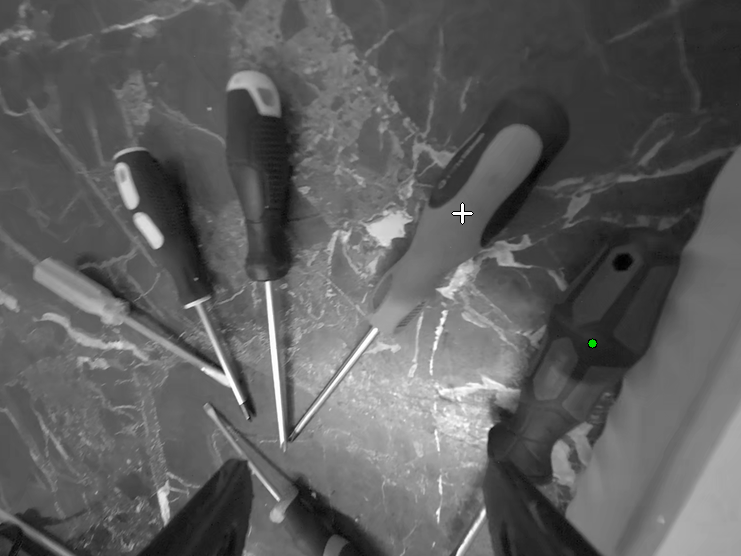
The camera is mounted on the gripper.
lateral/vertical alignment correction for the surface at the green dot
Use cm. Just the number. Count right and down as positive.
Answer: [7.6, -1.9]
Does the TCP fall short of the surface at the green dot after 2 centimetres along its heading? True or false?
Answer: True.
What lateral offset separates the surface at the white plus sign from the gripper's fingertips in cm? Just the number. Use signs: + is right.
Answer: 3.2
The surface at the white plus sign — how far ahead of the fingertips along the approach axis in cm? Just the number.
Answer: 5.1
